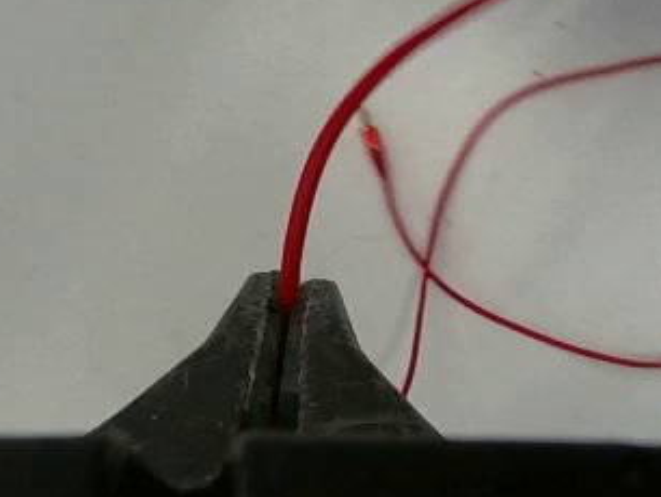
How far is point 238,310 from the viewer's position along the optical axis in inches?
4.97

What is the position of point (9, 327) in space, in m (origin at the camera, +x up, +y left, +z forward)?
(-0.041, 0.167, 0.444)

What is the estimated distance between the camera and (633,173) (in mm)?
366

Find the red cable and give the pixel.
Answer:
(303,195)

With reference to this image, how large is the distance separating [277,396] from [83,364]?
36.4 centimetres

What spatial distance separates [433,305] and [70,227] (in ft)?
0.618

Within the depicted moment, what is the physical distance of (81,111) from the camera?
16.85 inches

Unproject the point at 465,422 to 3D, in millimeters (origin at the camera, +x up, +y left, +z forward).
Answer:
(-79, -61, 391)

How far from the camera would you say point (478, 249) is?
0.384 m

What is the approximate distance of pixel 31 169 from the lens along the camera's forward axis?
43.7 centimetres

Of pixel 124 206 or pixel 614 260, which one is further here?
pixel 124 206

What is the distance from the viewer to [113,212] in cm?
42.6

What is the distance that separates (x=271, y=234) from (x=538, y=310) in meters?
0.129

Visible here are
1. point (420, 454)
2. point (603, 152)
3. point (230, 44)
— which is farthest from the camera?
point (230, 44)

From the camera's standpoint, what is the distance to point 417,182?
389mm

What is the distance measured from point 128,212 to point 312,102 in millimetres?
109

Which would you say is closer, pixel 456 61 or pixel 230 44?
pixel 456 61

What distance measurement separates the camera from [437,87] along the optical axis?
38.5 cm
